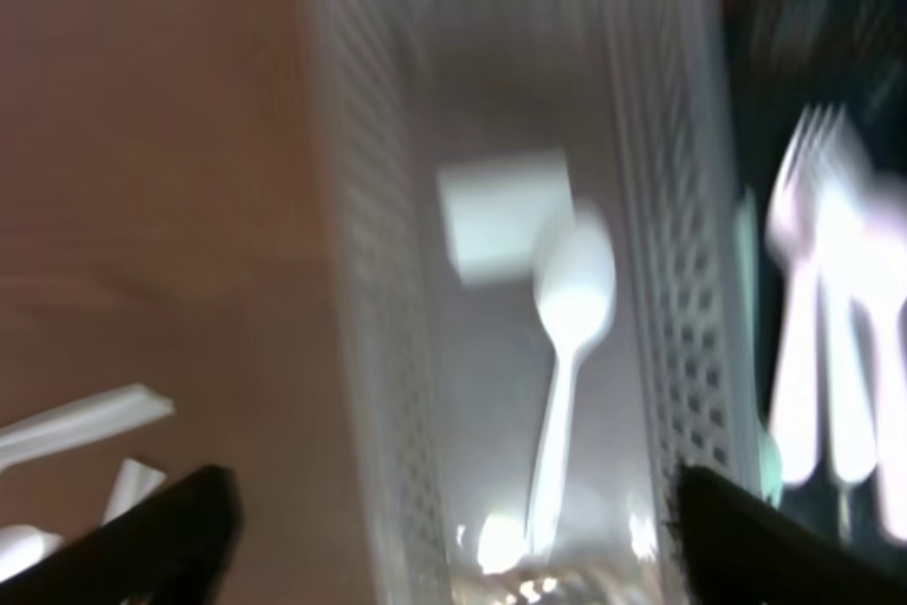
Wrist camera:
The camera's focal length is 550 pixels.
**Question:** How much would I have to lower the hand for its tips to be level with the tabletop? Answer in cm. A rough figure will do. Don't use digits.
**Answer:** Nineteen centimetres

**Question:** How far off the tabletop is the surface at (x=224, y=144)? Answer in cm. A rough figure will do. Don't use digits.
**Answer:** Zero centimetres

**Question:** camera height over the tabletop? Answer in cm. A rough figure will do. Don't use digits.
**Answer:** Twenty-eight centimetres

